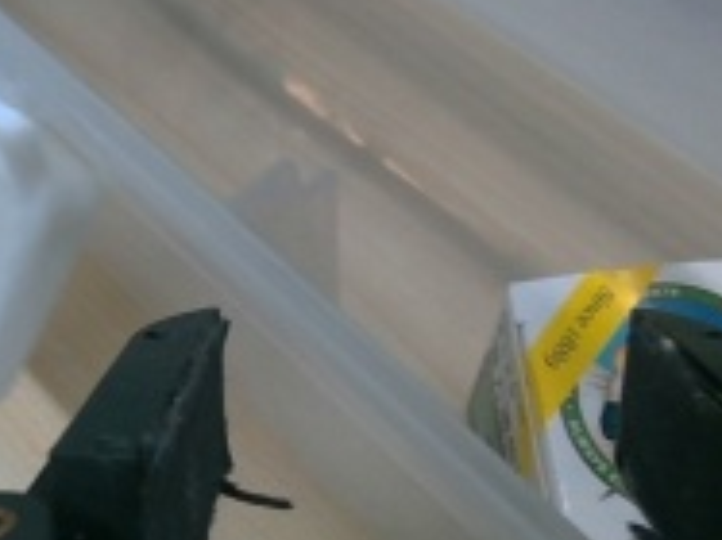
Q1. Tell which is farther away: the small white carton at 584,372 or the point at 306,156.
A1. My answer is the point at 306,156.

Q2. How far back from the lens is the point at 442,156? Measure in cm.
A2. The point at 442,156 sits about 23.0cm away.

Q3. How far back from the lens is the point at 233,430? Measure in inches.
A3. Approximately 7.6in.

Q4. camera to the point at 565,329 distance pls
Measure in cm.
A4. Close to 13.0cm.

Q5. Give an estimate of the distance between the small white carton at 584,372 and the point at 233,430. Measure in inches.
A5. It comes to 3.7in.

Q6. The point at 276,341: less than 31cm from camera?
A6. yes

